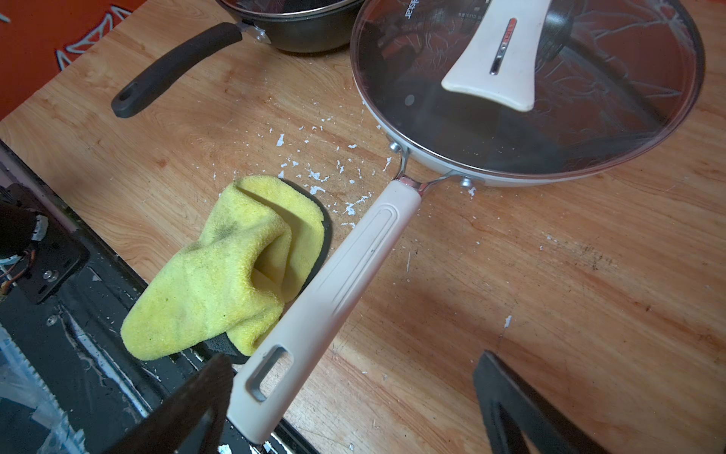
Which half of the photo should I crop off to remove the fluffy yellow cloth at column 225, row 286, left or right?
left
Would the fluffy yellow cloth at column 225, row 286 be on the right or left hand side of a person looking over the camera's shoulder?
left
